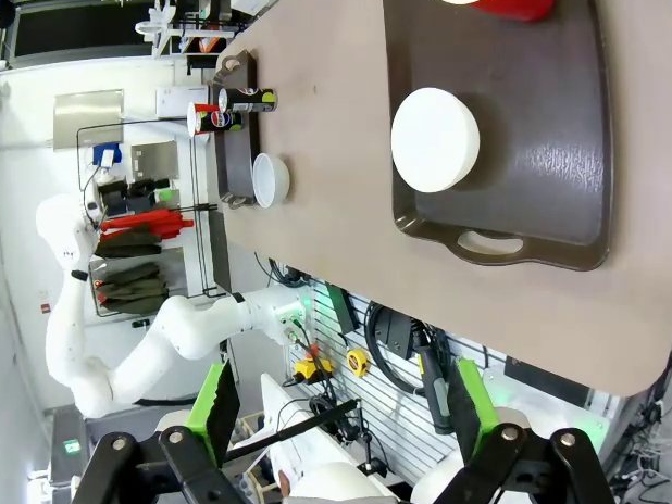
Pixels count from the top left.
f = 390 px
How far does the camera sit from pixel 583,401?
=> 46.1 centimeters
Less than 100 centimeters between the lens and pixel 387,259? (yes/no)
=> yes
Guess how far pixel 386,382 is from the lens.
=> 86.9 centimeters
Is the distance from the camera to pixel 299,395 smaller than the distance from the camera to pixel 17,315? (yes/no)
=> yes
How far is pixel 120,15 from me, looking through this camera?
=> 321.7 centimeters
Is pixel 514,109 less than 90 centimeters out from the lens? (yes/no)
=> yes
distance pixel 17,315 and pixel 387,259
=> 456.5 centimeters
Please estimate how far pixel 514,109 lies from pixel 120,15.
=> 447.5 centimeters
